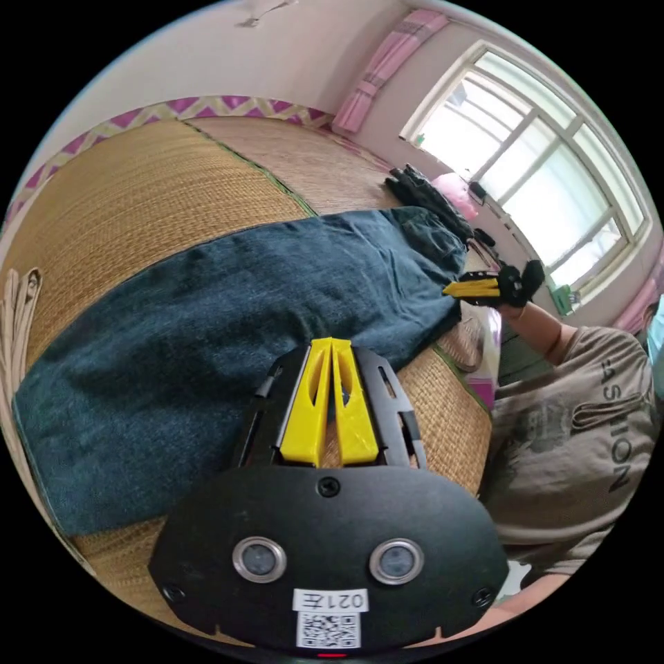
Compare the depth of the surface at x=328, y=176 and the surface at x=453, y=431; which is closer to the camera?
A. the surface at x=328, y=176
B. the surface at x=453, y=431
B
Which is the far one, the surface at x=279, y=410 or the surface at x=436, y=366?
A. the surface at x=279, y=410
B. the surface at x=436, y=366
B
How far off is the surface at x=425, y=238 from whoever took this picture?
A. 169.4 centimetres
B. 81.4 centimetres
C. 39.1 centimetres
C
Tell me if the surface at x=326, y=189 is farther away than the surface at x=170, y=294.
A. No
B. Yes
B
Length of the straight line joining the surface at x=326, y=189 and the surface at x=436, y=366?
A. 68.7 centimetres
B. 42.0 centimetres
B
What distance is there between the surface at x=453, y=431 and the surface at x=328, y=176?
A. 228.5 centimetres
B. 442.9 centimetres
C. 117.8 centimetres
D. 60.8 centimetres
D
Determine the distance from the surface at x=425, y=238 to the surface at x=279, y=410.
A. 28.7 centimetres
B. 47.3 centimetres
B
